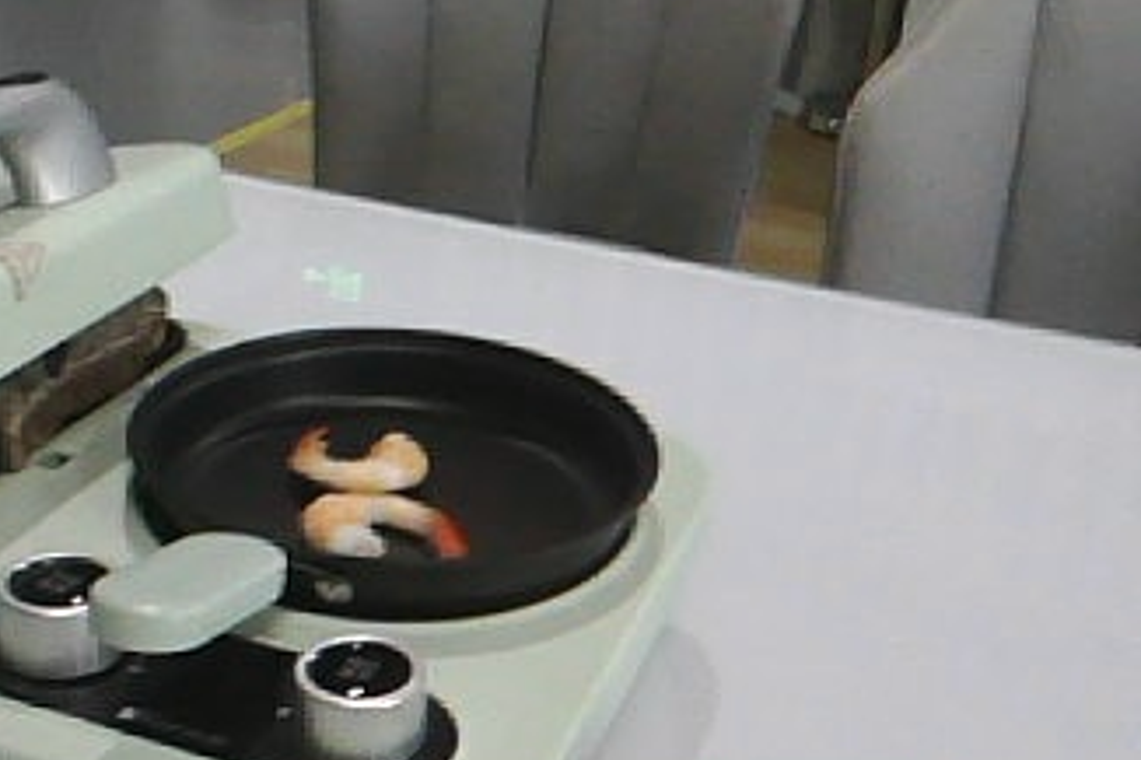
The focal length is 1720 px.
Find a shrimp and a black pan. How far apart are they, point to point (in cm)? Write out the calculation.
Shrimp: at (341, 527), depth: about 50.2 cm
Black pan: at (544, 460), depth: about 57.2 cm
Difference in the image plane: about 6.5 cm
Depth difference = 57.2 - 50.2 = 7.0 cm
Distance = sqrt(difference in the image plane^2 + depth difference^2) = sqrt(6.5^2 + 7.0^2) = 9.6 cm
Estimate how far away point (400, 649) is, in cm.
42.5
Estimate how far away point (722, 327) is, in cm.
84.5
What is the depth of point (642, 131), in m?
1.786
